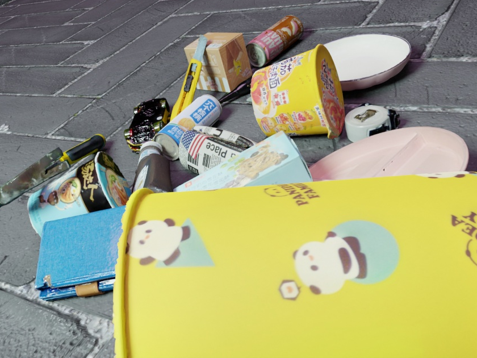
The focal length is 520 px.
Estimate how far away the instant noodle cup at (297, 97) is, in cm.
79.5
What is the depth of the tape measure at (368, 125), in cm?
76.1
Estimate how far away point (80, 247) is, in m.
0.629
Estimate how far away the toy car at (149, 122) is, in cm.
95.1
